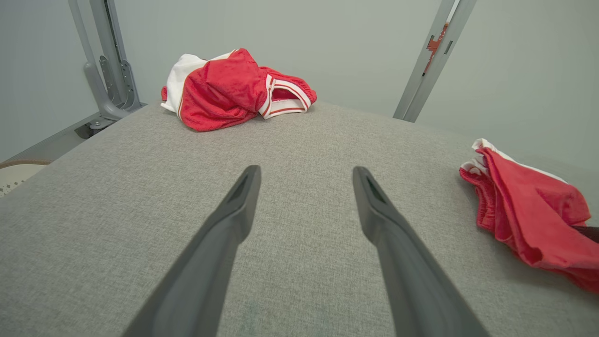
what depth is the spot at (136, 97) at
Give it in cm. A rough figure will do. Around 89 centimetres.
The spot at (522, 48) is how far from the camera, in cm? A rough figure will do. Around 57 centimetres.
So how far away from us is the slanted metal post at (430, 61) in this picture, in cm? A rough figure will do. Around 64 centimetres.
